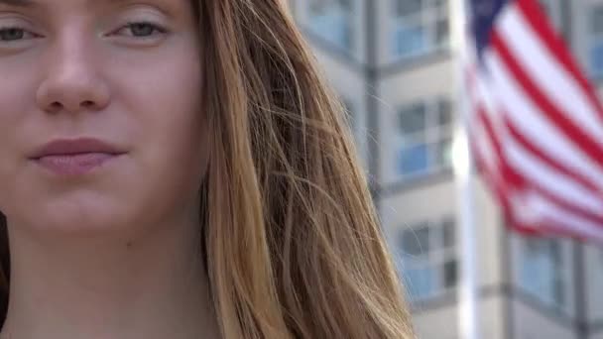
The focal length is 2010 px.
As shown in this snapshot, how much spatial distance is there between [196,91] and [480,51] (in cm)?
1100

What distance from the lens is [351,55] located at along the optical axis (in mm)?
31875

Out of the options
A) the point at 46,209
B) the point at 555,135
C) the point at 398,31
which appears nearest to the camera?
the point at 46,209

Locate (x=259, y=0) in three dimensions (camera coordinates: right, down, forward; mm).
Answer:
(-44, -176, 2092)

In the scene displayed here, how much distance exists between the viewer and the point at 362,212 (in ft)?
6.86

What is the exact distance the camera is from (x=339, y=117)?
6.94 ft

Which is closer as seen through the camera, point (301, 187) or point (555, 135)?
point (301, 187)

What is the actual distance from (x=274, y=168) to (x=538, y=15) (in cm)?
1037

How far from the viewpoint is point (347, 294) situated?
202cm

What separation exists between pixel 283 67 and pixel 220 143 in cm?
15

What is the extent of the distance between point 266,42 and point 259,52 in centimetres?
1

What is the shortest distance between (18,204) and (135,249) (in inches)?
5.1

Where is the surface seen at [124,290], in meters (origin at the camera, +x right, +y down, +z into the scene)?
(-0.17, 0.12, 1.95)

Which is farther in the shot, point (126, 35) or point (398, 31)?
point (398, 31)

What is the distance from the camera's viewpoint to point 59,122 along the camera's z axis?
1.84 metres

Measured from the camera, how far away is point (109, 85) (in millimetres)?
1868

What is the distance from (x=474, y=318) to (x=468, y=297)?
2.70ft

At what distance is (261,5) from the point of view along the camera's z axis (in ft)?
6.87

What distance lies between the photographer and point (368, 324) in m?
2.02

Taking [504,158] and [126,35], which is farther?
[504,158]

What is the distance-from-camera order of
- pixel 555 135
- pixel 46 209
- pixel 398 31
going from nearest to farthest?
pixel 46 209, pixel 555 135, pixel 398 31

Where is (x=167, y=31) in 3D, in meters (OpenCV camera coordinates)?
(-0.13, -0.13, 1.96)

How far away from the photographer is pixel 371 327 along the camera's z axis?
202 cm
